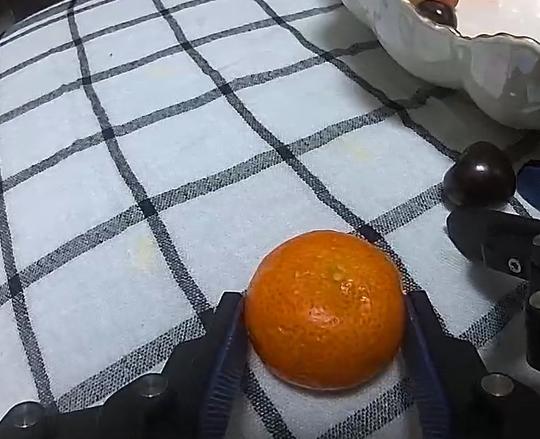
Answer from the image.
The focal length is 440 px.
What is the depth value of the spot at (151, 352) in cm?
12.9cm

What's the distance to the spot at (472, 418) from the camera position in cm?
6.7cm

Give the 3D distance separating the spot at (156, 58) and the spot at (185, 239). (in cm)
12.7cm

